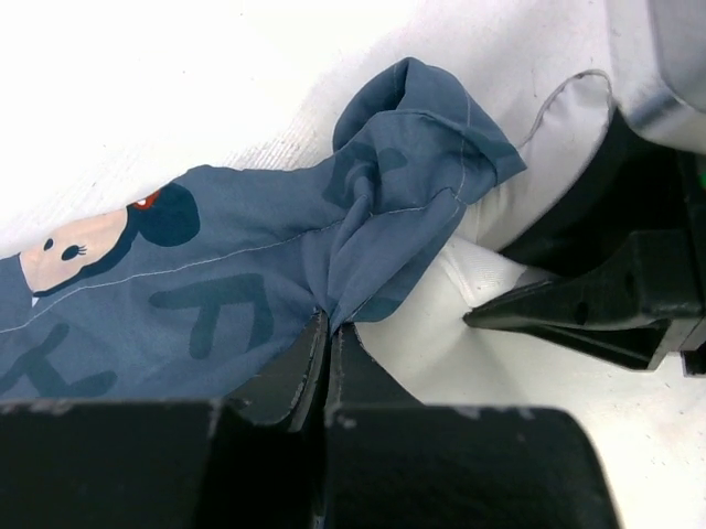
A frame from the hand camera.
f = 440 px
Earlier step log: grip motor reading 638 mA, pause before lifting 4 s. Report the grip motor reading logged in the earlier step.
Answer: 638 mA
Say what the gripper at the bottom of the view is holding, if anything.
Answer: It is pinching a blue-grey cloth with a cartoon face printed on it.
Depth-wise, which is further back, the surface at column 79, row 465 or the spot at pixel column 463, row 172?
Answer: Farther: the spot at pixel column 463, row 172
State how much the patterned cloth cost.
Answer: Can't tell from the photo
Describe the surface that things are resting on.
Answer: A white, fabric-like surface
